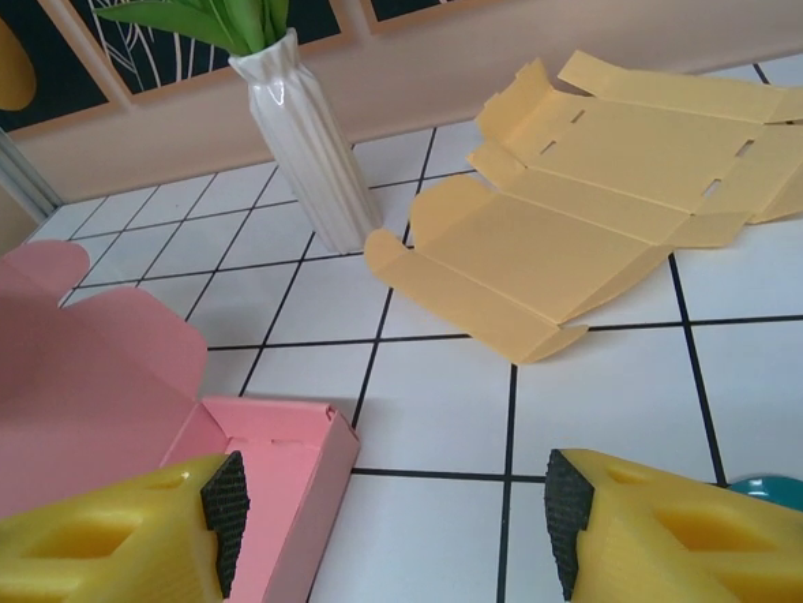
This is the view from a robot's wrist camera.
* **approach-axis distance from the gripper tips to the pink paper box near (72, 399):** 16.9 centimeters
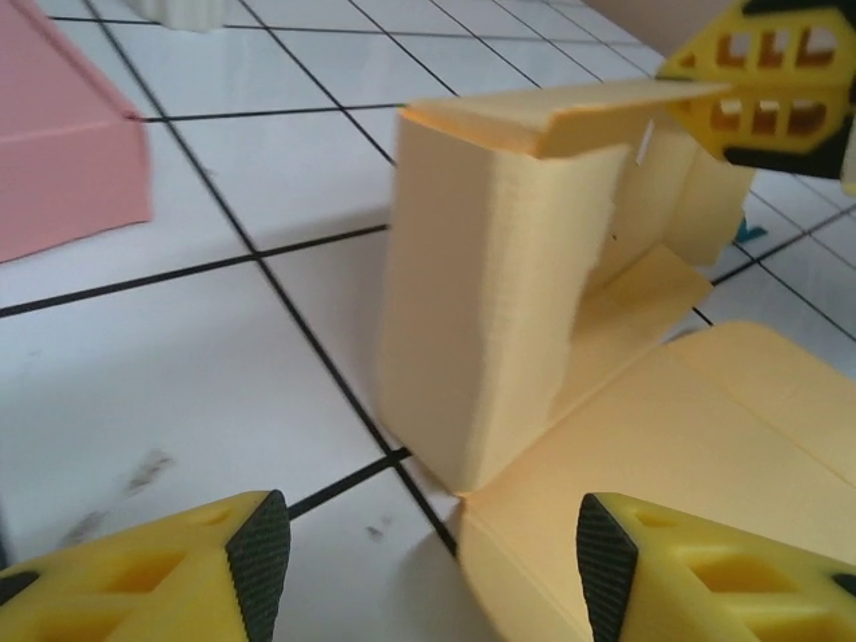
* **approach-axis distance from the gripper tips to the pink paper box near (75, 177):** 10.9 centimeters
